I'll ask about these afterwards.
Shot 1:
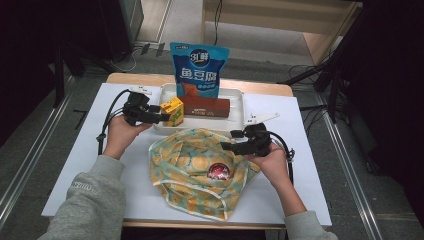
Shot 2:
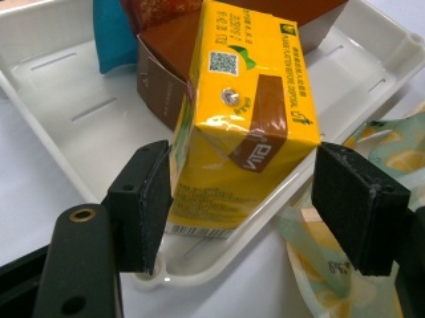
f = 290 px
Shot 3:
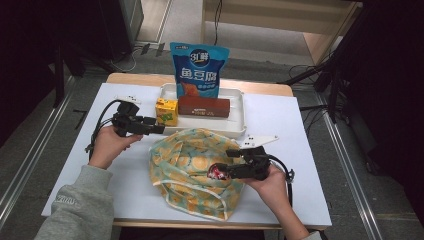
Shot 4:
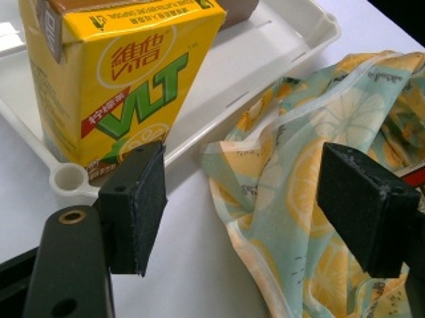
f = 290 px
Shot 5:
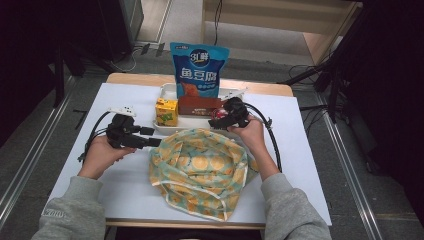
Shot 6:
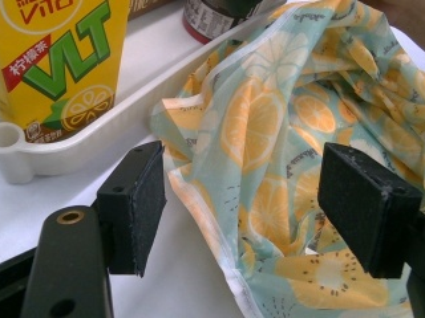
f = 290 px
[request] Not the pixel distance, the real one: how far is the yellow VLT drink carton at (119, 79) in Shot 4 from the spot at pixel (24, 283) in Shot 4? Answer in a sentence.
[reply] I'd say 78 millimetres.
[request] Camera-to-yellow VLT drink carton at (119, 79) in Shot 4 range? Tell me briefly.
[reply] About 114 millimetres.
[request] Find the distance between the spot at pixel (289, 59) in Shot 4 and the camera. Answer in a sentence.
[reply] That's 306 millimetres.
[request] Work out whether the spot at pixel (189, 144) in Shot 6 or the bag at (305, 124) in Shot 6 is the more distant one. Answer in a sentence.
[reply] The bag at (305, 124) in Shot 6 is farther.
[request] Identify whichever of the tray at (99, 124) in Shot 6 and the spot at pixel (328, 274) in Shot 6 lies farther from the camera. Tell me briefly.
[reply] Probably the tray at (99, 124) in Shot 6.
